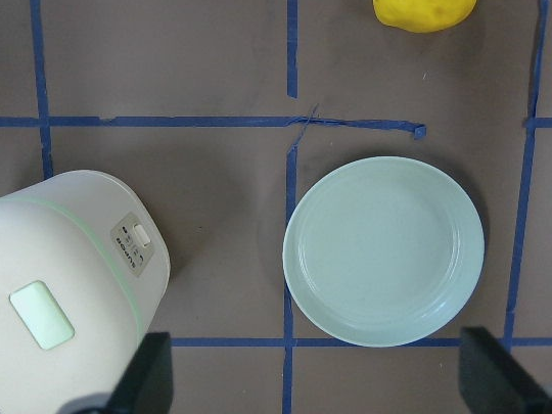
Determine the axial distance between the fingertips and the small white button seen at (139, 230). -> 0.248 m
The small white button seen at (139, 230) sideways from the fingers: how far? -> left: 0.132 m
